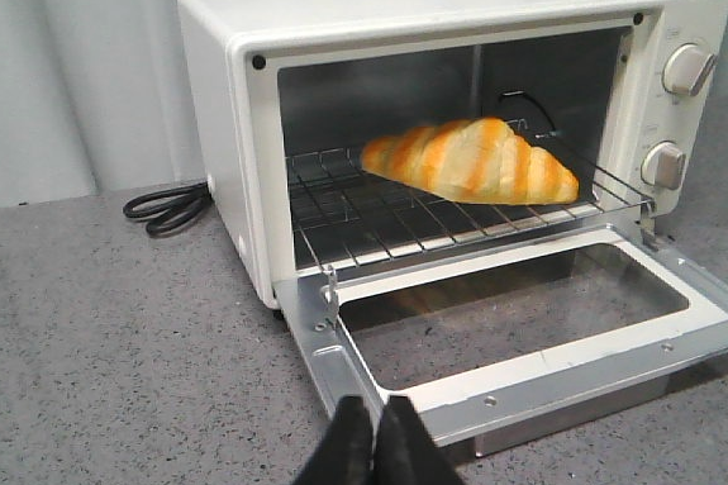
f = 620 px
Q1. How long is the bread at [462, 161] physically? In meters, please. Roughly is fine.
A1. 0.14m.

